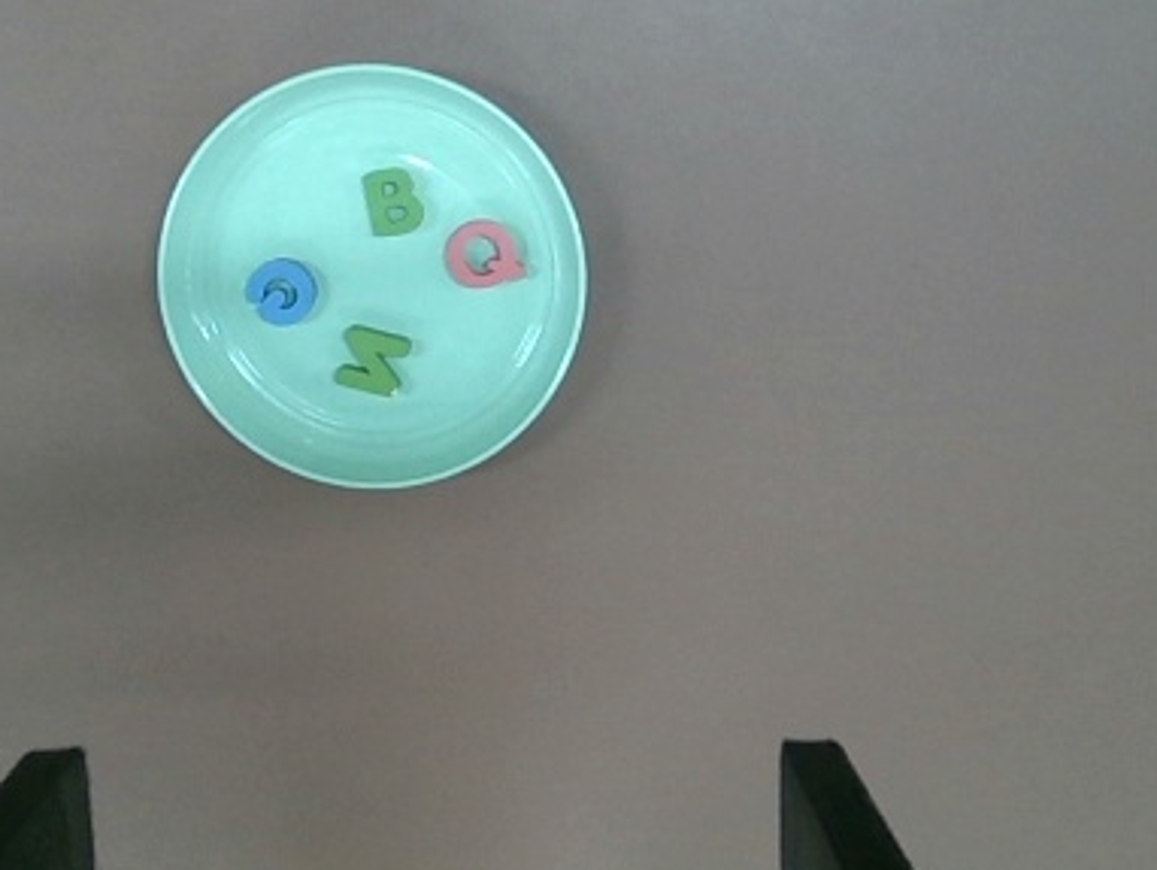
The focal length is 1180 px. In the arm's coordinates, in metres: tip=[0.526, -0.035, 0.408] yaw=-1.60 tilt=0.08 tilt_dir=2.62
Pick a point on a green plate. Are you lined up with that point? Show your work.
Green plate: pixel (374, 256)
Spot straight below the gripper: (514, 304)
Gap right in the image ≈ -0.067 m
Gap up in the image ≈ 0.024 m
Image right, in the arm's axes = (cos(yaw), sin(yaw)) = (cos(-1.60), sin(-1.60)) = (-0.029, -1.000)
Image up, in the arm's axes = (-sin(yaw), cos(yaw)) = (1.000, -0.029)
Move = gap right × image right + gap up × image up = -0.067 × (-0.029, -1.000) + 0.024 × (1.000, -0.029) = (0.026, 0.066) m
Goal = tip + move = (0.526, -0.035) + (0.026, 0.066) = (0.552, 0.031) m
Length of the move = √(0.026² + 0.066²) = 0.071 m
Lined up (within 0.02 m)? 0.071 ≥ 0.02, so no
